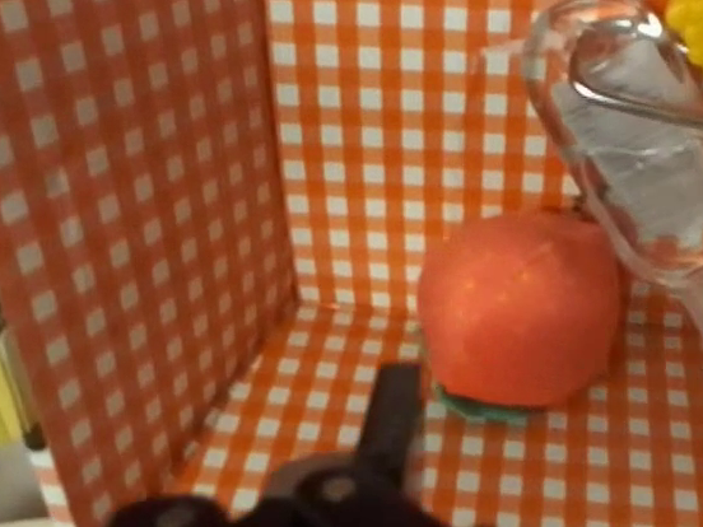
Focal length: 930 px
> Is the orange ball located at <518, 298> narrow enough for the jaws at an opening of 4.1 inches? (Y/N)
Y.
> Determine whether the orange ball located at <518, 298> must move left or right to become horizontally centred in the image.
left
